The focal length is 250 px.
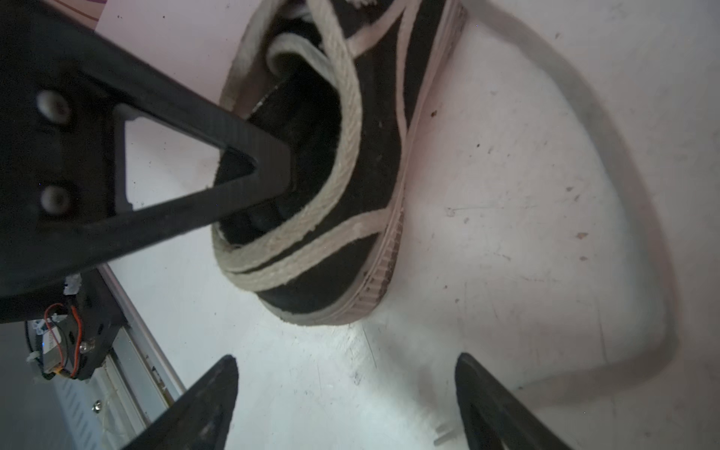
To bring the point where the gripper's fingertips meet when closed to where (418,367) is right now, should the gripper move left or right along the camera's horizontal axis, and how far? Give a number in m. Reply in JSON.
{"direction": "right", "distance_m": 0.036}

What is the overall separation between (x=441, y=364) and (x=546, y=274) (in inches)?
2.58

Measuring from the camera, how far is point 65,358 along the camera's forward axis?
9.47 inches

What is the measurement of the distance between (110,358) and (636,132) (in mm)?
405

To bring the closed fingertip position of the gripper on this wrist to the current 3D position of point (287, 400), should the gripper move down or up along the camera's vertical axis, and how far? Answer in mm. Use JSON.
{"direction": "down", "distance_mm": 54}

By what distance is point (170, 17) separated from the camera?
11.31 inches

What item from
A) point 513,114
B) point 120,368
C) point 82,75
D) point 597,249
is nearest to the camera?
point 82,75

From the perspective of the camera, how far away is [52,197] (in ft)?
0.221

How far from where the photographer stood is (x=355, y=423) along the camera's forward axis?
0.143 metres

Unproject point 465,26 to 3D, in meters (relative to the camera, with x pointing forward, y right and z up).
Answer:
(0.151, 0.070, 0.111)

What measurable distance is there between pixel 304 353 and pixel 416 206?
11.1cm

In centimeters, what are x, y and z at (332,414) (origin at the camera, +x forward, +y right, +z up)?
(14.9, -1.0, -10.4)

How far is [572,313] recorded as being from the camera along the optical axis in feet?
0.372

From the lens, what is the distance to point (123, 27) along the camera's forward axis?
330 mm

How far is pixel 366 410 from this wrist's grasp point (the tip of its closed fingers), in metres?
0.066

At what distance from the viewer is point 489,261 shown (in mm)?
129

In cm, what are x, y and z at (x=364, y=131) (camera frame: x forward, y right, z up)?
(8.8, 0.5, 3.0)

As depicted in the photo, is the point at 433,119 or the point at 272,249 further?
the point at 433,119

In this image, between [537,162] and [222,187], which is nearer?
[222,187]

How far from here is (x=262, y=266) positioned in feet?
0.296

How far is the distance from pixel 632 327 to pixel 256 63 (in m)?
0.192

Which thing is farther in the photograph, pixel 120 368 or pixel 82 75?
pixel 120 368

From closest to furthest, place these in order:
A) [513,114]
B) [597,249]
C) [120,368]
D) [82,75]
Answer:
[82,75] < [597,249] < [513,114] < [120,368]

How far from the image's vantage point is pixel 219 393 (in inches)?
3.23

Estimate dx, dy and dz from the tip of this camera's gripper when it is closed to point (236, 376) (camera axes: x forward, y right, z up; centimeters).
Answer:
(0.0, -4.4, -0.3)

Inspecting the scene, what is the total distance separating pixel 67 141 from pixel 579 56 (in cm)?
21.1
